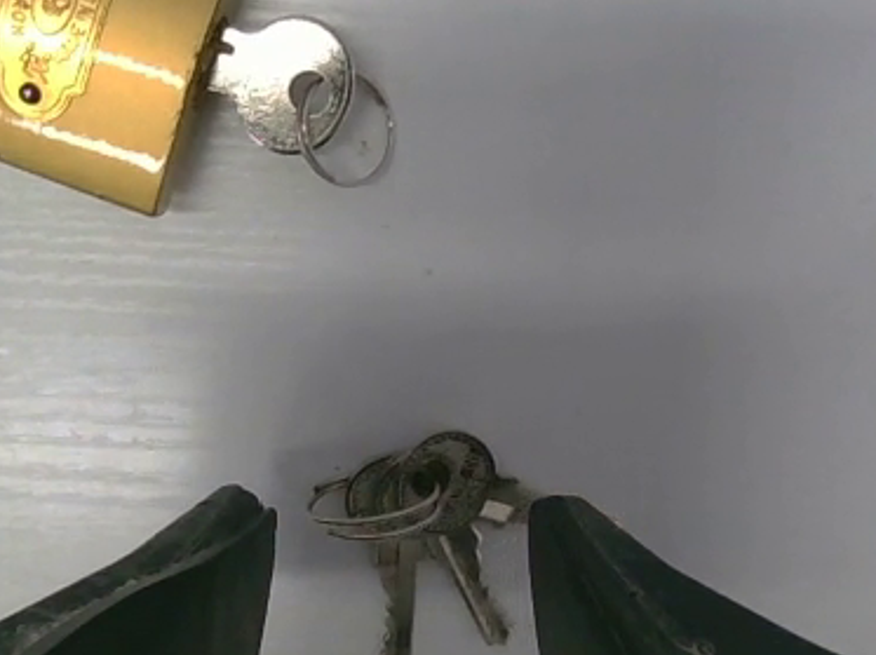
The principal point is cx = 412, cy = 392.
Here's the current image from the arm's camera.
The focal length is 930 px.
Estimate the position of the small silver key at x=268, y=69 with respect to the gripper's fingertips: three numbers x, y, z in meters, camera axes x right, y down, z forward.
[-0.019, -0.068, -0.009]
